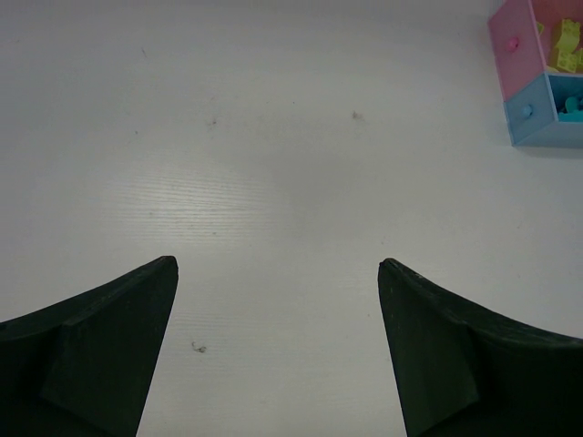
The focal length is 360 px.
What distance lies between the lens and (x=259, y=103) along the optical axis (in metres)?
0.469

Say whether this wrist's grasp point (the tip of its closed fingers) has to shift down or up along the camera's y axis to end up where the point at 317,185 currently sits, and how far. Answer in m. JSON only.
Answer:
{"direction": "up", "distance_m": 0.067}

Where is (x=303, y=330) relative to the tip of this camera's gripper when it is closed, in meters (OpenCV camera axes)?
(0.024, 0.105, 0.258)

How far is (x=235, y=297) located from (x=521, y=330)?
353 millimetres

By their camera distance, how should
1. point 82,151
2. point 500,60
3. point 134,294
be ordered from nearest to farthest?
point 134,294
point 82,151
point 500,60

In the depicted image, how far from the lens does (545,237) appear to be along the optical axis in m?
0.489

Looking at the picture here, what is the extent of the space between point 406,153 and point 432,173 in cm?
4.4

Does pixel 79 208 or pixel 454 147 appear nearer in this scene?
pixel 79 208

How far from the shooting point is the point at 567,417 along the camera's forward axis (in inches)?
2.03

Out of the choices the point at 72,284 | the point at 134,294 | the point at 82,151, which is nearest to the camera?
the point at 134,294

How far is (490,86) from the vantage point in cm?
53.9

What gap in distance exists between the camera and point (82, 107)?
0.430 m

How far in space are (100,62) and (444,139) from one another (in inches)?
18.59

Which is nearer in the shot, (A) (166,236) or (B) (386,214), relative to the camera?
(A) (166,236)

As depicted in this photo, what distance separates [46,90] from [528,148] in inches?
25.96

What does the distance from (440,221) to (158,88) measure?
404mm

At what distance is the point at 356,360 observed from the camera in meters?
0.409

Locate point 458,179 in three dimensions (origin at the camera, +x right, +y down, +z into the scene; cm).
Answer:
(23.6, -6.2, 48.9)

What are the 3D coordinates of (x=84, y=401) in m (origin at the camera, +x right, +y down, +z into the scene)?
(-0.048, 0.042, 0.083)

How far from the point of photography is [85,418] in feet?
0.276

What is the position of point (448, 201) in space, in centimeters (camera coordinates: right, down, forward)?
(21.7, -3.1, 47.9)

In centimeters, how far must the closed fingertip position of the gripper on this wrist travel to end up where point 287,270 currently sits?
27.5

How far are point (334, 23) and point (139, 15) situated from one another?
10.76 inches

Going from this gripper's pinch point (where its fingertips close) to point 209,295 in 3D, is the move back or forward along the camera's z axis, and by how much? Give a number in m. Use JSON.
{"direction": "forward", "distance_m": 0.251}

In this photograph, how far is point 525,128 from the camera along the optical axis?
1.625 feet

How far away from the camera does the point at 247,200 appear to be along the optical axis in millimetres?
434

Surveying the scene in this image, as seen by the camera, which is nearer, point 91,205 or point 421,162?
point 91,205
